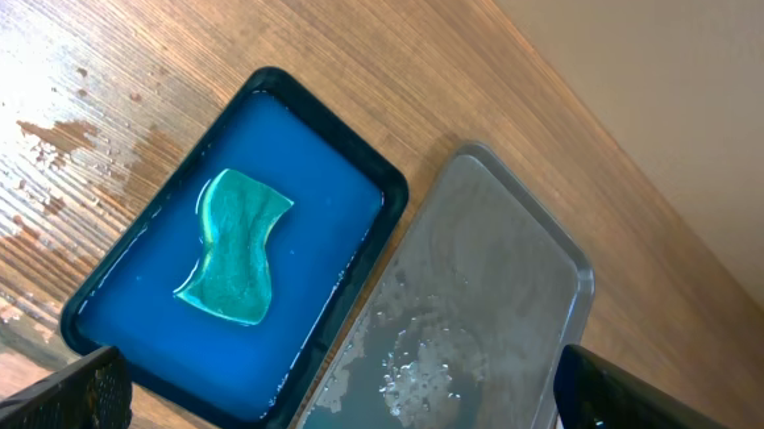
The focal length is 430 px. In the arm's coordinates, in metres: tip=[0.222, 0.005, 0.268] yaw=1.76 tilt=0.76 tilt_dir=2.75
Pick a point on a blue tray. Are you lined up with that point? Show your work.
Blue tray: at (235, 370)
Going straight down, the gripper lands at: (178, 308)
Offset right in the image ~ 0.048 m
Offset up in the image ~ -0.052 m
Image right, in the arm's axes = (cos(yaw), sin(yaw)) = (cos(1.76), sin(1.76)) = (-0.188, 0.982)
Image up, in the arm's axes = (-sin(yaw), cos(yaw)) = (-0.982, -0.188)
Move = offset right * image right + offset up * image up = 0.048 * (-0.188, 0.982) + (-0.052) * (-0.982, -0.188) = (0.042, 0.057) m
Goal = tip + move = (0.222, 0.005) + (0.042, 0.057) = (0.264, 0.062) m
Distance to move = sqrt(0.042**2 + 0.057**2) = 0.071 m
Lined up (within 0.02 m)? 0.071 >= 0.02, so no
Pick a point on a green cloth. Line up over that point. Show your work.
Green cloth: at (241, 205)
Going straight down, the gripper lands at: (178, 308)
Offset right in the image ~ 0.044 m
Offset up in the image ~ 0.085 m
Image right, in the arm's axes = (cos(yaw), sin(yaw)) = (cos(1.76), sin(1.76)) = (-0.188, 0.982)
Image up, in the arm's axes = (-sin(yaw), cos(yaw)) = (-0.982, -0.188)
Move = offset right * image right + offset up * image up = 0.044 * (-0.188, 0.982) + 0.085 * (-0.982, -0.188) = (-0.092, 0.027) m
Goal = tip + move = (0.222, 0.005) + (-0.092, 0.027) = (0.130, 0.032) m
Distance to move = sqrt((-0.092)**2 + 0.027**2) = 0.096 m
Lined up to begin with (within 0.02 m)? 0.096 >= 0.02, so no
